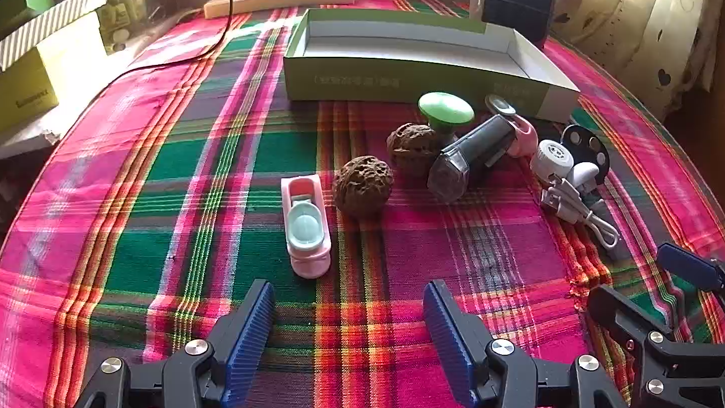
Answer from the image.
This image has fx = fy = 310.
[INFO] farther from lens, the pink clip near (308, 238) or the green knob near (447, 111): green knob
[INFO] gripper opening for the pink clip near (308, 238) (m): 0.017
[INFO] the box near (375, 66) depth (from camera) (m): 0.194
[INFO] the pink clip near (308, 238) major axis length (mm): 46
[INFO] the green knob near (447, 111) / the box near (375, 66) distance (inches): 2.5
